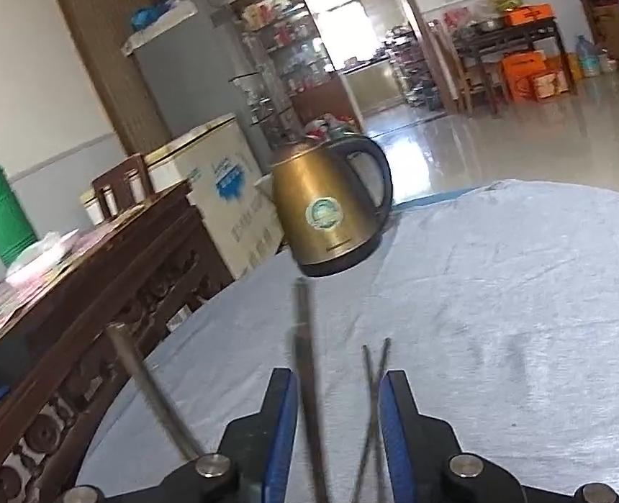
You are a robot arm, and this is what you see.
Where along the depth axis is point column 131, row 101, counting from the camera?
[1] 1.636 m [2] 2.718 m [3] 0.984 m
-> 2
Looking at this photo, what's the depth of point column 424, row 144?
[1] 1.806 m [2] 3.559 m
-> 2
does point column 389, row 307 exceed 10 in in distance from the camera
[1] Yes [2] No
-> 1
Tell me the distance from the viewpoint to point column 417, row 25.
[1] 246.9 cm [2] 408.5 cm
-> 2
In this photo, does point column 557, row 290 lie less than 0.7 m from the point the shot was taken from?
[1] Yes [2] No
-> 1
